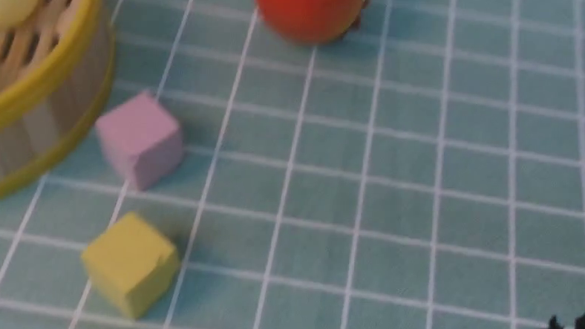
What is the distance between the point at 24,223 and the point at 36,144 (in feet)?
0.155

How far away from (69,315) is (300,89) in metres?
0.216

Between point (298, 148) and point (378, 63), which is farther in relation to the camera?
point (378, 63)

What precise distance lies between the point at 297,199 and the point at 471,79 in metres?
0.167

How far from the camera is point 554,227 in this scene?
1.392ft

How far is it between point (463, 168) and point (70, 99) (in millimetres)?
253

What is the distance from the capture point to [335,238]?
0.410 m

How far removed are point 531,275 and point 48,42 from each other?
33.5 cm

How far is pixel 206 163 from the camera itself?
43.6cm

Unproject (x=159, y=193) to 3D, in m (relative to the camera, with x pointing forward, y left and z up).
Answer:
(0.420, 0.082, -0.018)

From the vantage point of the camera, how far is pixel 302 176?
0.435 m

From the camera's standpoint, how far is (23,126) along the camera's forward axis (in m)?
0.387

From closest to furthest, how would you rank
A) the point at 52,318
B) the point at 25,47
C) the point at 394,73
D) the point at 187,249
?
1. the point at 52,318
2. the point at 187,249
3. the point at 25,47
4. the point at 394,73

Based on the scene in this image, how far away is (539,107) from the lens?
0.482 m

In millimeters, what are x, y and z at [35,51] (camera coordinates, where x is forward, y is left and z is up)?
(445, 165, 72)

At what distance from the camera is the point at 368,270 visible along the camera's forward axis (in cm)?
39.8

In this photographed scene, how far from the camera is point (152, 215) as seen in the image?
16.15 inches

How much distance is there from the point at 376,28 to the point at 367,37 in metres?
0.012

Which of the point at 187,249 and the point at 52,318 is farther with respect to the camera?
the point at 187,249

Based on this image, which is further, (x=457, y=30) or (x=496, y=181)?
(x=457, y=30)

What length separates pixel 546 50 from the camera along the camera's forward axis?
515mm

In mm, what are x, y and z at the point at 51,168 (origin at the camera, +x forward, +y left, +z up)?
(424, 150, -3)

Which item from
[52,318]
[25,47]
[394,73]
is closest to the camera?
[52,318]
